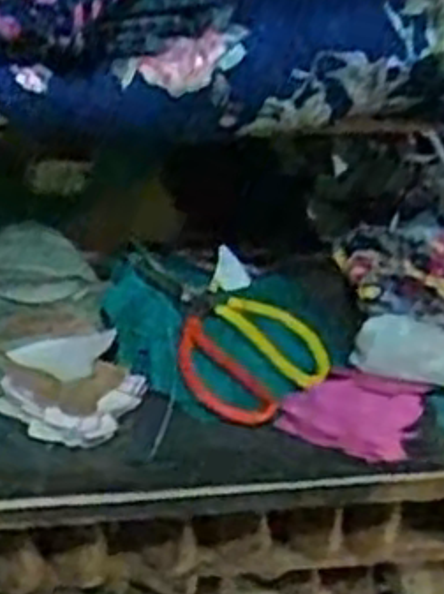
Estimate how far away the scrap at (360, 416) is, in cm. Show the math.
Endpoints: (287, 397), (410, 437)
True size: about 10.2 cm
Size in pixels = sqrt((410 - 287)^2 + (437 - 397)^2) = 129 px
Focal length: about 1150 px
Depth = focal length * true size / size in pixels = 1150 * 10.2 / 129 = 90.9 cm
